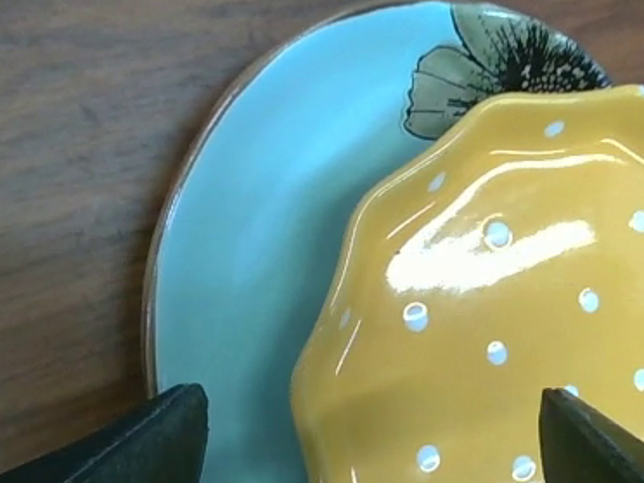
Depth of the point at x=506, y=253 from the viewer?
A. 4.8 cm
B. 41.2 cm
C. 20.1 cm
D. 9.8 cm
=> C
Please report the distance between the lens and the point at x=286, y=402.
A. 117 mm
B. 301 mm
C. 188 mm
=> C
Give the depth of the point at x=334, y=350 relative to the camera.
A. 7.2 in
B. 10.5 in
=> A
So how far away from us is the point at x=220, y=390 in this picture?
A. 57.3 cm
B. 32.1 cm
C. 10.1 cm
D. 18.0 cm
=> D
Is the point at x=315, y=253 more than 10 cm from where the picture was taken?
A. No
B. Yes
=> B
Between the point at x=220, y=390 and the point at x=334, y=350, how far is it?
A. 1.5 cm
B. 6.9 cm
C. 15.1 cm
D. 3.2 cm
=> D
